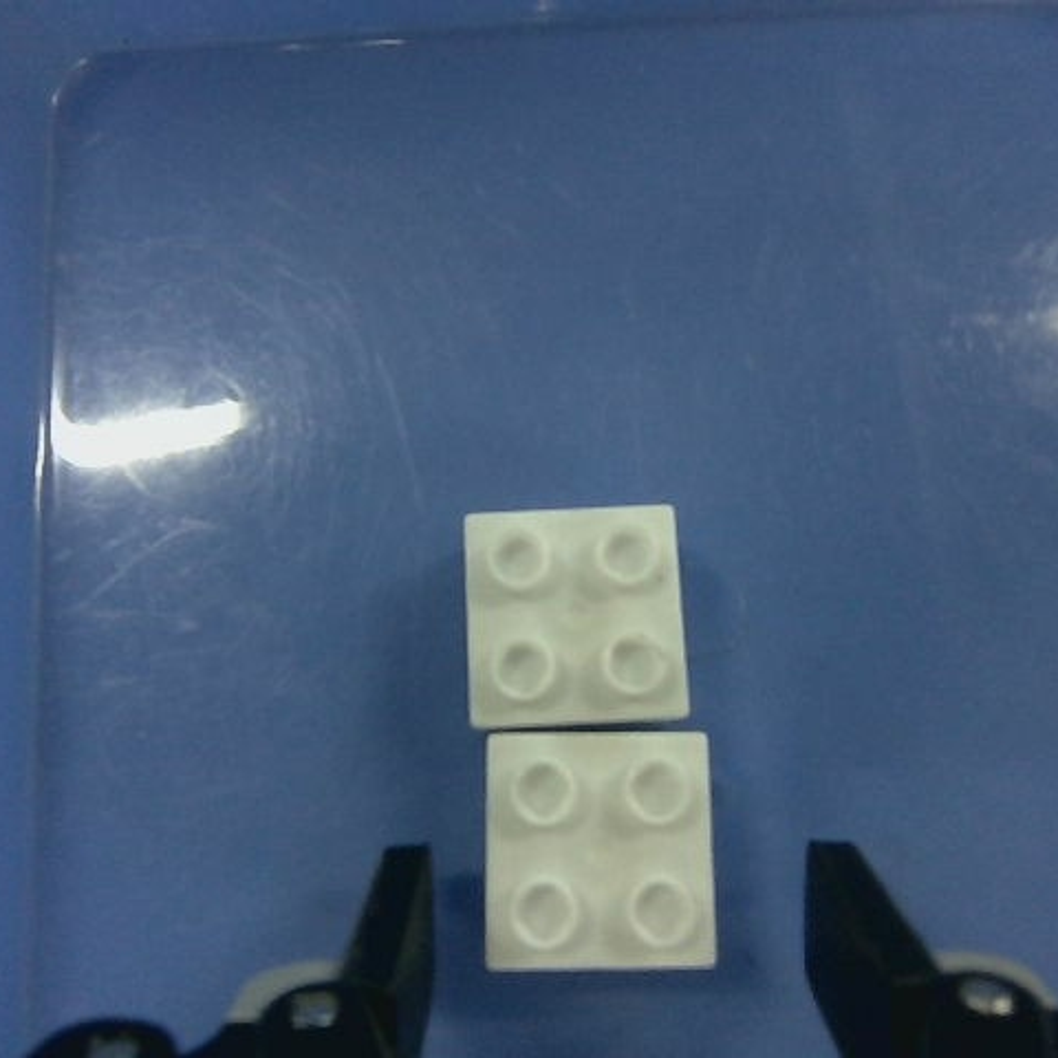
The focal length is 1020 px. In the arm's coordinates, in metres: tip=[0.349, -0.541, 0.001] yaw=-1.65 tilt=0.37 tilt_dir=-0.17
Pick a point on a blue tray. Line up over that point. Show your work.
Blue tray: at (854, 285)
Going straight down, the gripper lands at: (620, 904)
Gap right in the image ≈ 0.046 m
Gap up in the image ≈ 0.105 m
Image right, in the arm's axes = (cos(yaw), sin(yaw)) = (cos(-1.65), sin(-1.65)) = (-0.079, -0.997)
Image up, in the arm's axes = (-sin(yaw), cos(yaw)) = (0.997, -0.079)
Move = gap right · image right + gap up · image up = 0.046 · (-0.079, -0.997) + 0.105 · (0.997, -0.079) = (0.101, -0.054) m
New position = tip + move = (0.349, -0.541) + (0.101, -0.054) = (0.450, -0.595) m
Length of the move = √(0.101² + (-0.054)²) = 0.115 m
Lined up before the move (within 0.02 m)? 0.115 ≥ 0.02, so no
